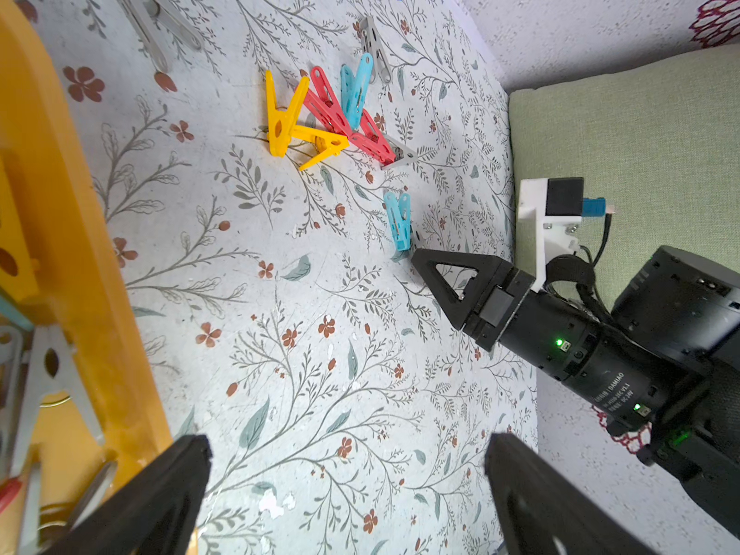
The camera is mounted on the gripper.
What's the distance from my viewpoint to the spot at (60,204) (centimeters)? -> 10.6 cm
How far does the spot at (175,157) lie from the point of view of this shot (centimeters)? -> 17.6 cm
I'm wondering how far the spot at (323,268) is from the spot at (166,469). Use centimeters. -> 18.8 cm
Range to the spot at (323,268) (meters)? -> 0.253 m
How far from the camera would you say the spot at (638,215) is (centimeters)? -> 47.4 cm
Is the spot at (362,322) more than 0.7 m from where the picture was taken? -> No
